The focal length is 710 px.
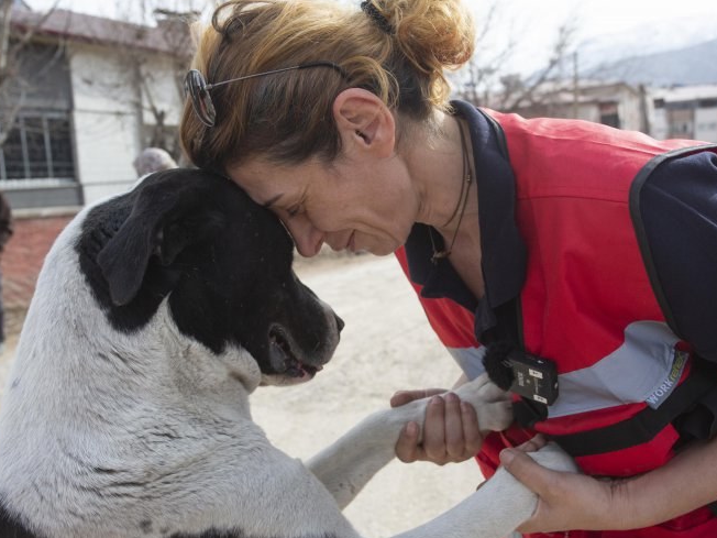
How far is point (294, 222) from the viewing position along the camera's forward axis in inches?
84.2

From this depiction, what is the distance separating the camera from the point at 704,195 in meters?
1.60

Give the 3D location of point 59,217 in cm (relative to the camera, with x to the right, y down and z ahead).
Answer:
(-566, -98, 1346)

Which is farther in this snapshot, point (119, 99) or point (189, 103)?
point (119, 99)

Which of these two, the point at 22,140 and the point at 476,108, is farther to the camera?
the point at 22,140

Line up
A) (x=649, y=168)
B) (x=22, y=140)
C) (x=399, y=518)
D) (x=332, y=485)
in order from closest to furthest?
(x=649, y=168) → (x=332, y=485) → (x=399, y=518) → (x=22, y=140)

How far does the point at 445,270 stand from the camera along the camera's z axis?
224 cm

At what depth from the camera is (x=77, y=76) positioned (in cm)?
2062

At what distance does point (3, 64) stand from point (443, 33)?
12148 mm

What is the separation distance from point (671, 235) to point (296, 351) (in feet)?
3.98

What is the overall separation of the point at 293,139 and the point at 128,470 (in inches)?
37.3

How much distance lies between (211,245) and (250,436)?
560 millimetres

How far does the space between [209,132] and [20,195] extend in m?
19.4

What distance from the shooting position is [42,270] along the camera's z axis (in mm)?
2080

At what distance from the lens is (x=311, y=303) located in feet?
7.85

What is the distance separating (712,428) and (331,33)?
1417mm

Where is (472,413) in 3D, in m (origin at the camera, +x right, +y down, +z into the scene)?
(0.37, 0.47, 2.34)

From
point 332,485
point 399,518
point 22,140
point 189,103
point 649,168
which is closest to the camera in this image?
point 649,168

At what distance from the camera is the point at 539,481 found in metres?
1.94

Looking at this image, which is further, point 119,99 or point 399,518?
point 119,99

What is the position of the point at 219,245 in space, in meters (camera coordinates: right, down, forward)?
(-0.41, -0.07, 2.08)

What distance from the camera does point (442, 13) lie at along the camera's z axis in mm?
1913

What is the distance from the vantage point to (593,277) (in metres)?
1.74
